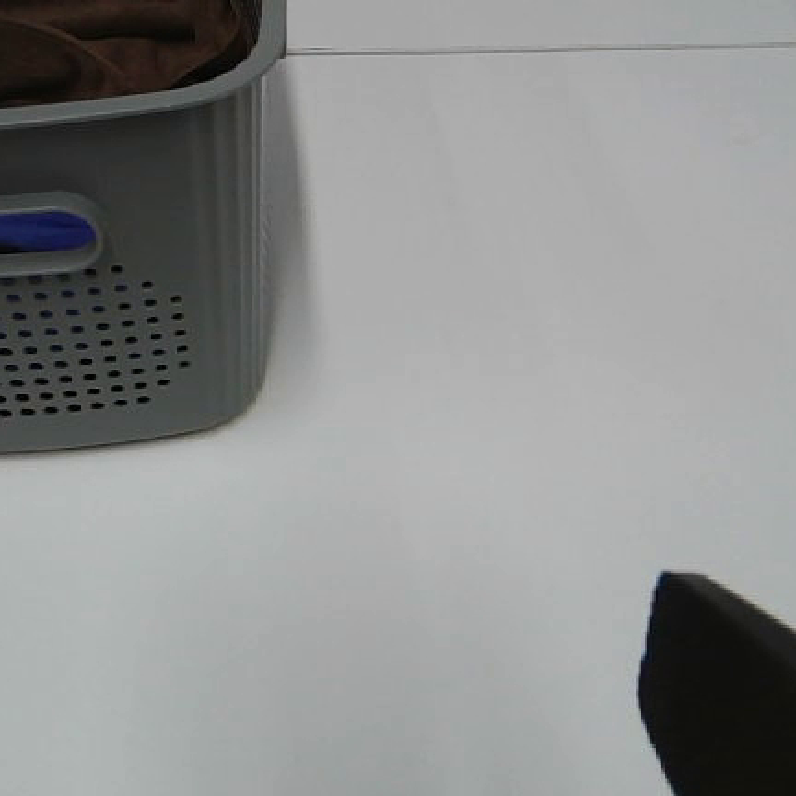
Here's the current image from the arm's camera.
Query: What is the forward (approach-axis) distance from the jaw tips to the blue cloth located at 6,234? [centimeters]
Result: The blue cloth located at 6,234: 24.5 cm.
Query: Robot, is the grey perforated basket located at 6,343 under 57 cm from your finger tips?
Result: Yes.
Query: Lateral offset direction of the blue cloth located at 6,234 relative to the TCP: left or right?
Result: From what I can see, left.
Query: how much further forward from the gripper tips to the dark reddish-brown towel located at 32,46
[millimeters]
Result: That'd be 380 mm.
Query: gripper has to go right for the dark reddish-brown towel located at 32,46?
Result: No.
